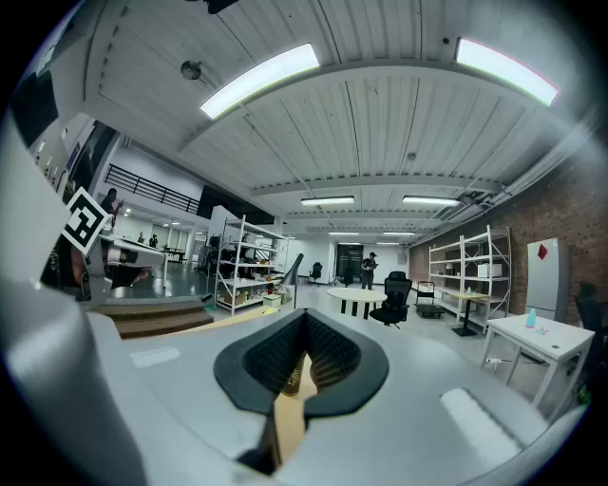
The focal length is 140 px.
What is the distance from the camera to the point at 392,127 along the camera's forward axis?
4.180 ft

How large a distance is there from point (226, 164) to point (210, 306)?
8.907 feet

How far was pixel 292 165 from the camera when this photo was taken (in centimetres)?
231.1

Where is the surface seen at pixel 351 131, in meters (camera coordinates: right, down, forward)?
(0.538, -1.367, 1.476)

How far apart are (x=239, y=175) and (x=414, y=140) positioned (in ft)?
10.122

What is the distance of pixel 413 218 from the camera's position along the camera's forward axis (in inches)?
134.75

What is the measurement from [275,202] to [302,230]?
6.371 feet

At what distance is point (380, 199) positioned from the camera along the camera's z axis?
313.7cm

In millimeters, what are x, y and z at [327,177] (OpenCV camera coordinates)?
(382, -1230, 2605)

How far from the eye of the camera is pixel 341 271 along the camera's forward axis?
5.799 meters

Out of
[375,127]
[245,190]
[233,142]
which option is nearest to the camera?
[375,127]

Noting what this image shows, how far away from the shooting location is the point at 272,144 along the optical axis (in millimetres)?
1829

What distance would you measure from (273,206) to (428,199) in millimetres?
3795

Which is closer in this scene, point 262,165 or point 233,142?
point 233,142

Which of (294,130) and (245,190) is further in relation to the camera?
(245,190)

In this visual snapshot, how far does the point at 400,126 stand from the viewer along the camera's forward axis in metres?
1.228

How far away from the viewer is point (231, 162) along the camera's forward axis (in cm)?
225.2
